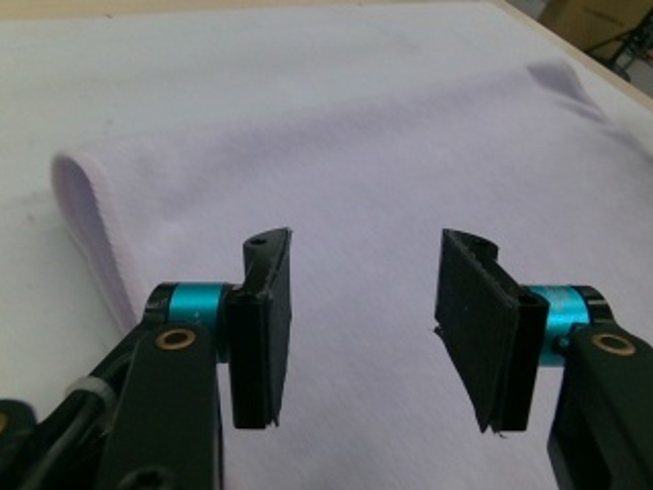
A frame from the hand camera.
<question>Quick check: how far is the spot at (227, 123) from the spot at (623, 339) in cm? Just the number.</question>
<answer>19.6</answer>
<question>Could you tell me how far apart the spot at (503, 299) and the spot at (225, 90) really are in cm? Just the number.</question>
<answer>20.7</answer>
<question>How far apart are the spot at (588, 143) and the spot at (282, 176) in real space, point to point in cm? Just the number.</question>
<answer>24.4</answer>
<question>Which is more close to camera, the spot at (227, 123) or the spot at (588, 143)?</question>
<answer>spot at (227, 123)</answer>
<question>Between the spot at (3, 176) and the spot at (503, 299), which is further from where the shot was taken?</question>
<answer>spot at (3, 176)</answer>
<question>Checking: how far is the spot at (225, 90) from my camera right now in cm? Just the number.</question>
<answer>23.9</answer>
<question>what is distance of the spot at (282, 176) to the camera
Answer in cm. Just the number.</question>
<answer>20.9</answer>
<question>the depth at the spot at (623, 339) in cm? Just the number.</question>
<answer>7.0</answer>
